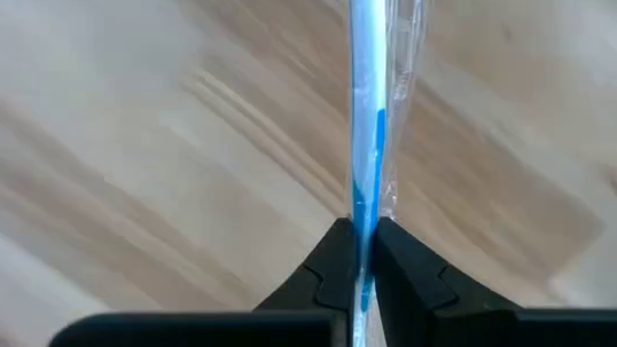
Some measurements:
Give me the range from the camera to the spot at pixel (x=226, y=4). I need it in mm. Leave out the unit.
136
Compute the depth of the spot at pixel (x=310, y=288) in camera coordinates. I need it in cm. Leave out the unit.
6.5
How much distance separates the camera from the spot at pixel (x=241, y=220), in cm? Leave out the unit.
15.3
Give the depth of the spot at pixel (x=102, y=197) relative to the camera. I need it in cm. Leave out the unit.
15.8
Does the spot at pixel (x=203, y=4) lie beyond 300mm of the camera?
No
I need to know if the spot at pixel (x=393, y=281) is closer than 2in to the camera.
No
